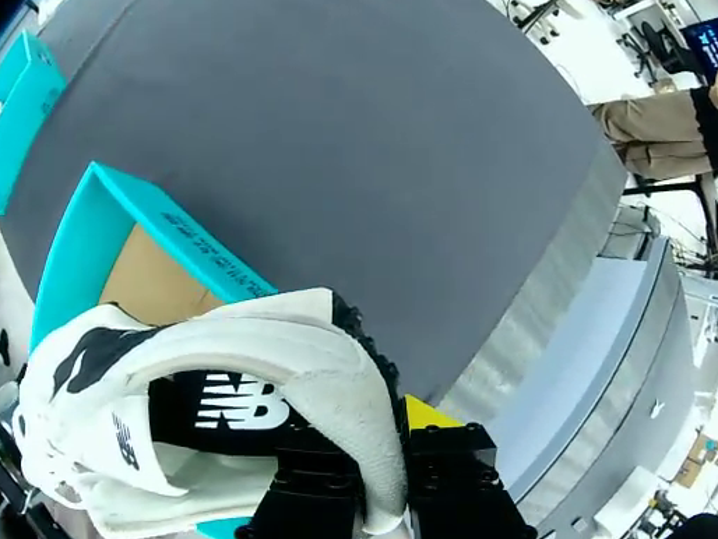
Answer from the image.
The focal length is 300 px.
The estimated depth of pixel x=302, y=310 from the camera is 13.7 centimetres.
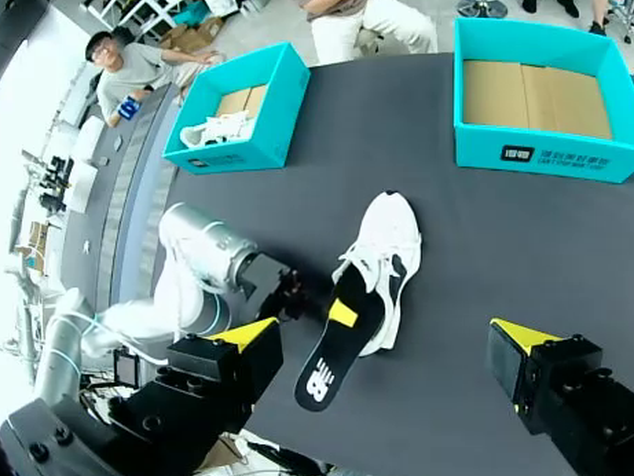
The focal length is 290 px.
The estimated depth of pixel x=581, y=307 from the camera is 33.8 centimetres.
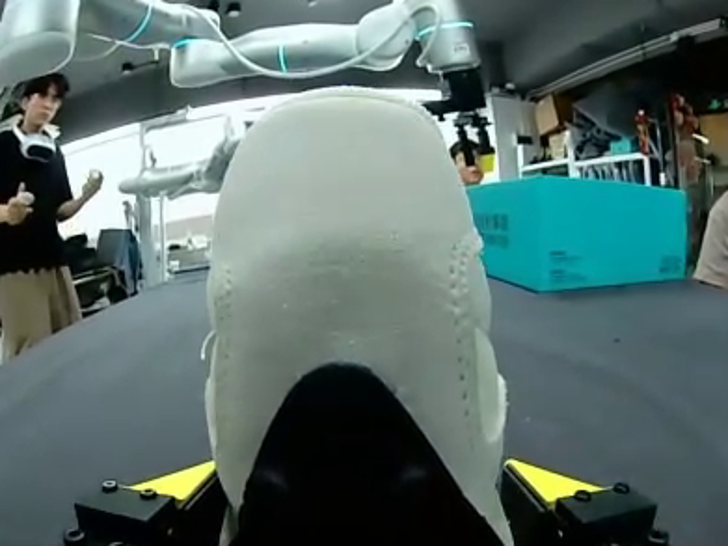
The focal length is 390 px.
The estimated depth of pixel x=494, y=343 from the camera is 27.1 centimetres.
